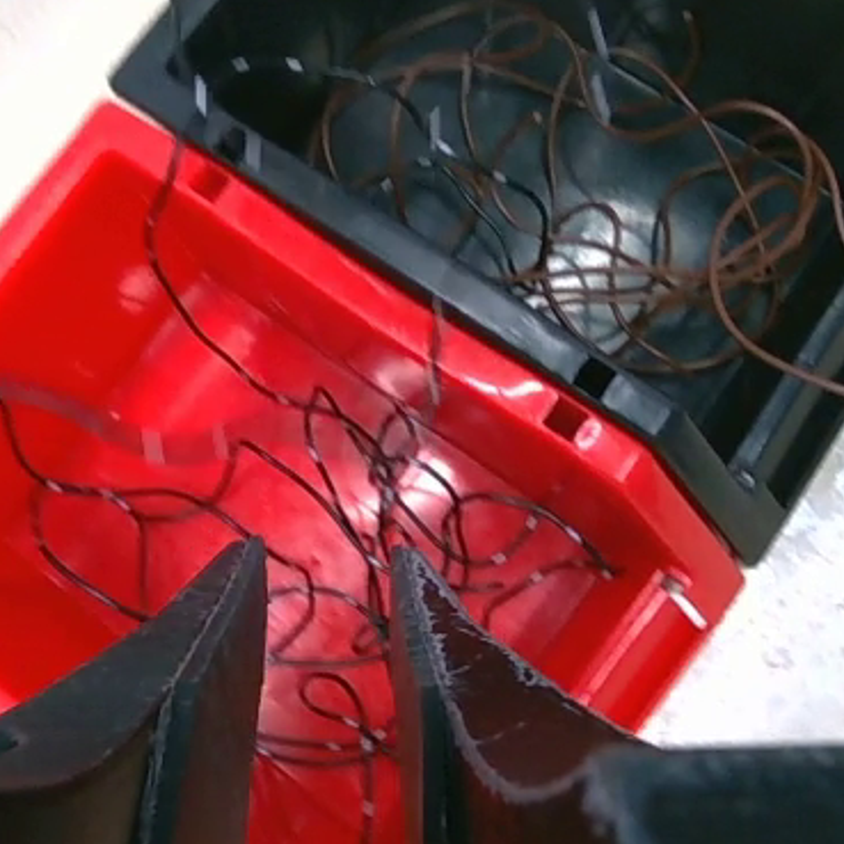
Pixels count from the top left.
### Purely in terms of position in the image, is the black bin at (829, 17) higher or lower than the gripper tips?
higher

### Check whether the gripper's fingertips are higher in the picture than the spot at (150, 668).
yep

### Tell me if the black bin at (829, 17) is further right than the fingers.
yep

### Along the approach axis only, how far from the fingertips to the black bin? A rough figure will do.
0.12 m

